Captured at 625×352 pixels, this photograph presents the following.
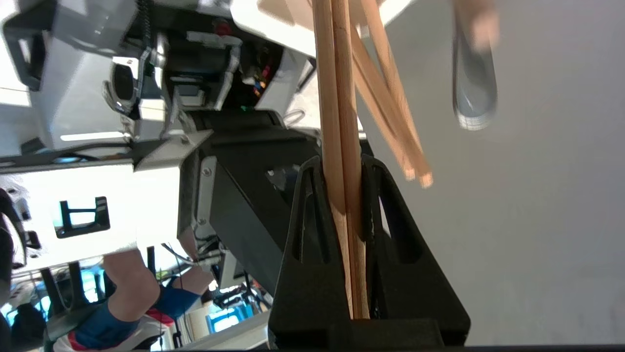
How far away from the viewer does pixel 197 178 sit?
1.392 ft

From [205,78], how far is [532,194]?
0.68 meters

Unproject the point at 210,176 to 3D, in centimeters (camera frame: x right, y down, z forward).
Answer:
(-13.4, -0.4, 42.3)

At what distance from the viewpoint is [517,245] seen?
6.40 inches

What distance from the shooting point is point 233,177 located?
392 mm

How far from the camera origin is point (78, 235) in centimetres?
37.7

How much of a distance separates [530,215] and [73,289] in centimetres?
154.1

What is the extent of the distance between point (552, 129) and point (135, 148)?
0.40 m

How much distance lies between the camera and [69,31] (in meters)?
0.48

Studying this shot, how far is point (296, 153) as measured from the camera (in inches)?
18.47

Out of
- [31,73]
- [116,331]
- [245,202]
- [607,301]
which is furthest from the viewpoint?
[116,331]

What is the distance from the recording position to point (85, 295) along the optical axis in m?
1.21

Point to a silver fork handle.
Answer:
[471, 93]

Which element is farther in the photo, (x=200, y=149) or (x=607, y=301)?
(x=200, y=149)

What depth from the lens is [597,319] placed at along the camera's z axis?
143 millimetres

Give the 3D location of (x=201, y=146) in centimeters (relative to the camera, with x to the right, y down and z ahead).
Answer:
(-14.5, -4.4, 42.2)

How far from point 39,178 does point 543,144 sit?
42.7cm
